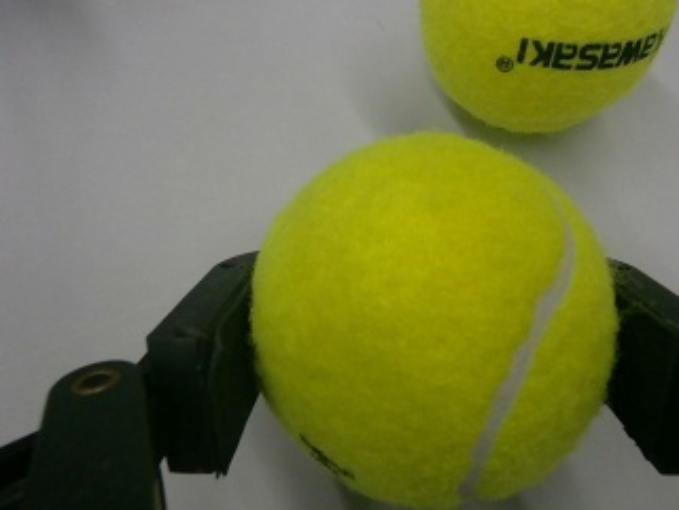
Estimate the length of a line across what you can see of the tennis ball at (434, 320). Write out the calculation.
True span ≈ 5.0 cm
Edge pixels: (253, 320), (616, 320)
Apparent span = 616 − 253 = 363 px
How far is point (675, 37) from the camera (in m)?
0.17
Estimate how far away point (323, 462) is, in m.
0.06
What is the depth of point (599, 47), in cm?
10.6
